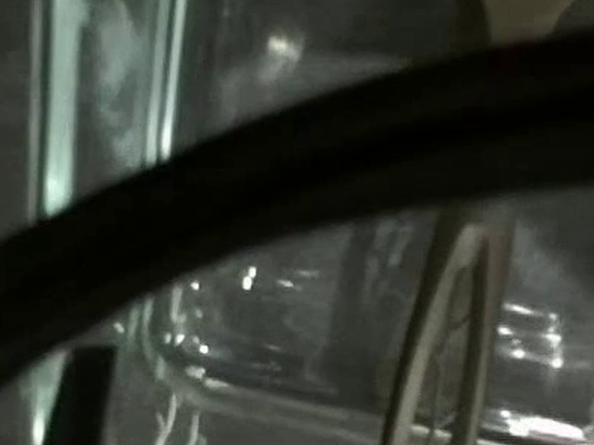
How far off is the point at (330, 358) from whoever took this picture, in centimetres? Maybe 22.7 centimetres.
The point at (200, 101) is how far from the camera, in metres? That's 0.202 metres.
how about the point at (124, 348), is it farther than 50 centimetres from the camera No
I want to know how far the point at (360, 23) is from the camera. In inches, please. Maybe 7.6 inches.
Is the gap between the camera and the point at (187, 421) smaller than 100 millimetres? No
